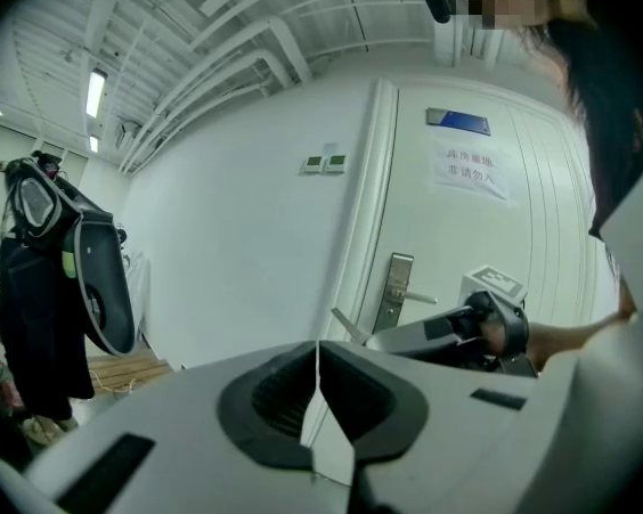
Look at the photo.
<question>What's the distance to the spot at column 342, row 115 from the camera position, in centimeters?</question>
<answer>about 69 centimeters</answer>
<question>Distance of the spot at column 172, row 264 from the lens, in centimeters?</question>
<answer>about 109 centimeters</answer>
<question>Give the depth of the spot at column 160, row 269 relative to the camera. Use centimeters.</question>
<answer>about 120 centimeters</answer>
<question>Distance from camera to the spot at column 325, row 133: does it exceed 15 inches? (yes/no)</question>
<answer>yes</answer>
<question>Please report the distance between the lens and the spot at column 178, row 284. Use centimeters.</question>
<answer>about 103 centimeters</answer>
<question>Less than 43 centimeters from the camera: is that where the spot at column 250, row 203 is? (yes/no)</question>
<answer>no</answer>
